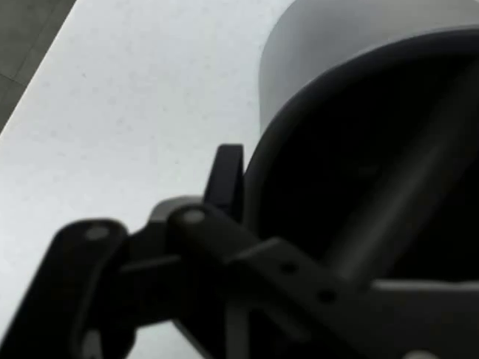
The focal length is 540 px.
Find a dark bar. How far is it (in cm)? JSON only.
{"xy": [394, 213], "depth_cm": 20.9}
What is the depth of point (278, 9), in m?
0.335
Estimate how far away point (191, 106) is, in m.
0.358
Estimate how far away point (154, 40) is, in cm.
33.7
